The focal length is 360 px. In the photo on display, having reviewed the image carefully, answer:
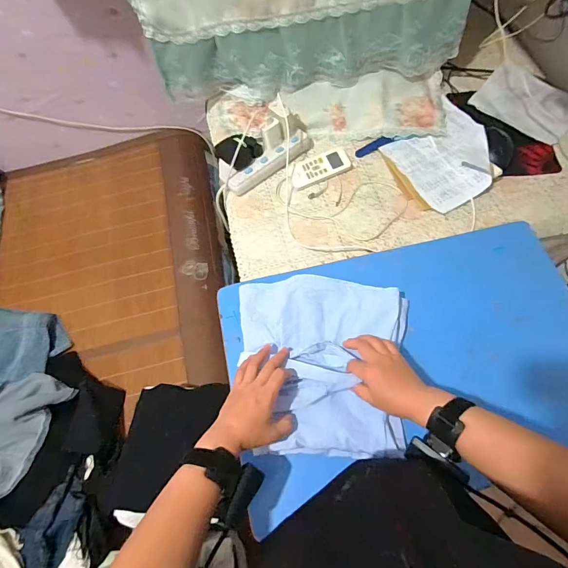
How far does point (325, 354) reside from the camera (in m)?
0.57

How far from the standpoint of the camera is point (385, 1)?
686mm

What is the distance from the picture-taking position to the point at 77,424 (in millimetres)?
850

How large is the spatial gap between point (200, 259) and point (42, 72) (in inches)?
27.84

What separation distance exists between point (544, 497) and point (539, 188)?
650mm

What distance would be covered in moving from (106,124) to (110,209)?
0.28m

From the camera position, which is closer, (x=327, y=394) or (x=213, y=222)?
(x=327, y=394)

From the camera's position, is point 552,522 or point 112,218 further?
point 112,218

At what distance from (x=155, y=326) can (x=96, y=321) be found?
17.9 cm

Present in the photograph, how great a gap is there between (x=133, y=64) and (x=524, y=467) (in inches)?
50.36

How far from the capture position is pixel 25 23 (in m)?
0.94

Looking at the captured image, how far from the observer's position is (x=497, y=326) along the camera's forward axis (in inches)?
24.09

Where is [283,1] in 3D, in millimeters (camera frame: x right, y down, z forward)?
(-1, -537, 684)

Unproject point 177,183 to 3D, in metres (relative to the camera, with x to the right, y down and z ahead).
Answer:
(-0.364, -0.342, 1.226)

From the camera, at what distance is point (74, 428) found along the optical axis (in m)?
0.84

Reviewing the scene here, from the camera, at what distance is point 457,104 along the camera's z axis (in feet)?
2.71

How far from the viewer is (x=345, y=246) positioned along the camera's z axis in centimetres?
70.4

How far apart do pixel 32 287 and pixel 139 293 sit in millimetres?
345

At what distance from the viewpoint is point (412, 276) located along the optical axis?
678 millimetres

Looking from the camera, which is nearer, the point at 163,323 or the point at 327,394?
the point at 327,394

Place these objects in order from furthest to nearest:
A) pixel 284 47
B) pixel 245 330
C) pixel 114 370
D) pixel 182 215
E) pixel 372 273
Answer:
pixel 182 215 > pixel 114 370 > pixel 284 47 > pixel 372 273 > pixel 245 330

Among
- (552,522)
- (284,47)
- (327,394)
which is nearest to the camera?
(552,522)

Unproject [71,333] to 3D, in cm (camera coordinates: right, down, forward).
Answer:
(-60.5, 14.2, 102.6)
